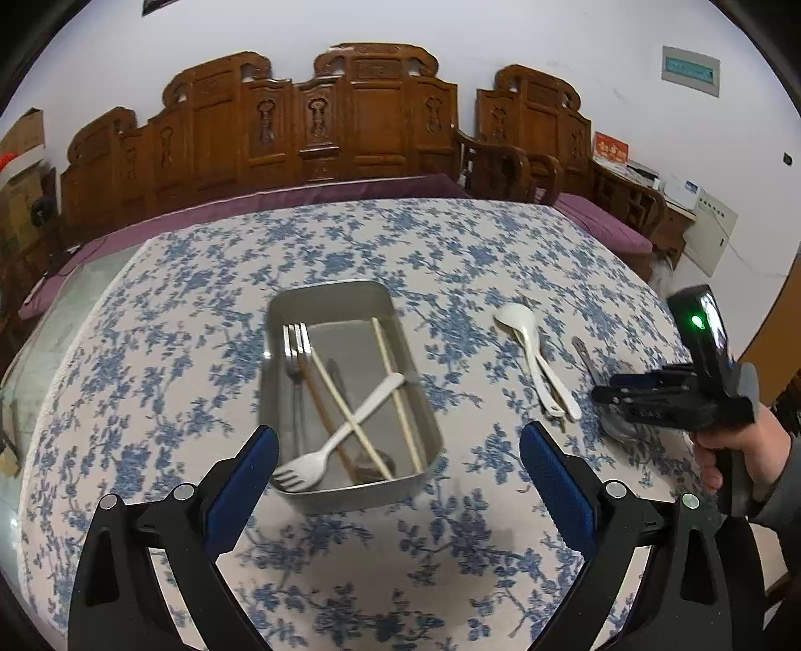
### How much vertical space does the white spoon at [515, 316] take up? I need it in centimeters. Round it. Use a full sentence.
As it sits, the white spoon at [515, 316] is 2 cm tall.

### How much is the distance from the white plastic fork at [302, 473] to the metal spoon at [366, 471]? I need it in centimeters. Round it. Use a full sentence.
The straight-line distance between the white plastic fork at [302, 473] and the metal spoon at [366, 471] is 5 cm.

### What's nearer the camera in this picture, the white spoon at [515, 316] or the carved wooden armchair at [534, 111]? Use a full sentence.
Of the two, the white spoon at [515, 316] and the carved wooden armchair at [534, 111], the one nearest the camera is the white spoon.

